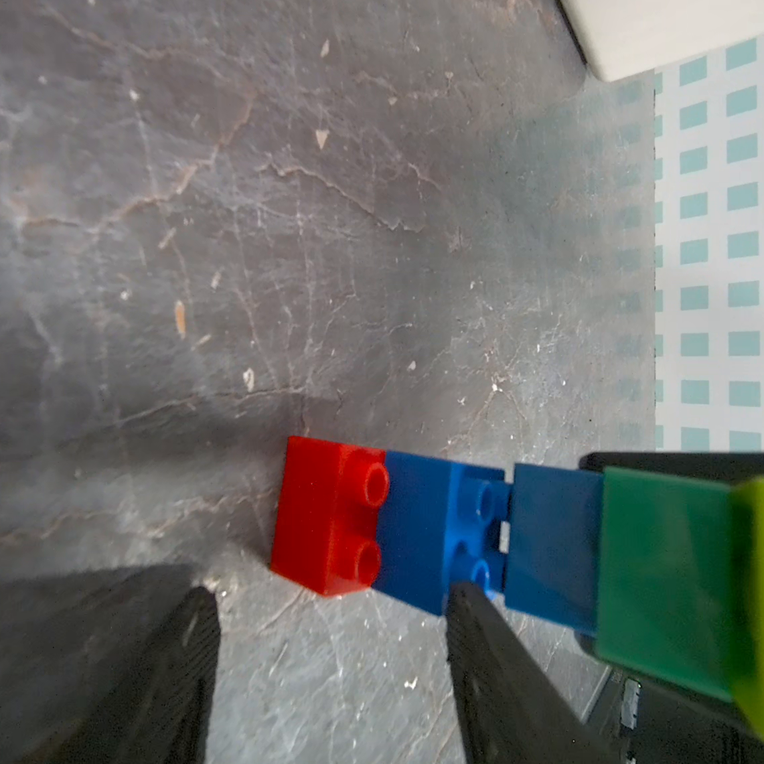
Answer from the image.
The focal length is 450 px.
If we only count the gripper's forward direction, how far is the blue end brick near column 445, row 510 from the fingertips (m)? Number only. 0.012
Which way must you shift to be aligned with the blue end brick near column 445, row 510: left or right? right
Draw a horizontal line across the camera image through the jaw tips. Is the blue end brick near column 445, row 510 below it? no
